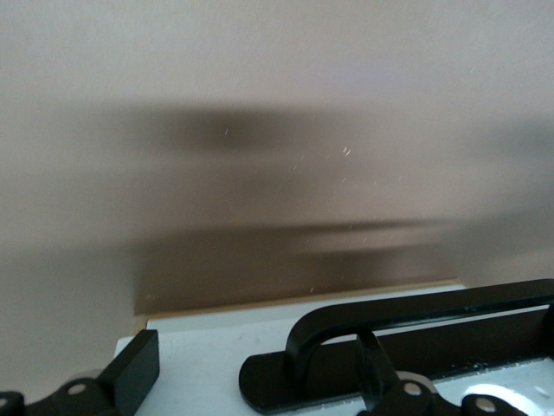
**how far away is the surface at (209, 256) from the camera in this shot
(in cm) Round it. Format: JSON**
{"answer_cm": 28}

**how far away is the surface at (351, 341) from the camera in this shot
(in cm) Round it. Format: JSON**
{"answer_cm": 21}

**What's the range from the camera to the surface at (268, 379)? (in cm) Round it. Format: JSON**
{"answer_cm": 18}

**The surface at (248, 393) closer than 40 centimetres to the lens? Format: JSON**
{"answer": true}

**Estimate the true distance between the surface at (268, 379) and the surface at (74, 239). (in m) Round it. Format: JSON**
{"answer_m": 0.18}

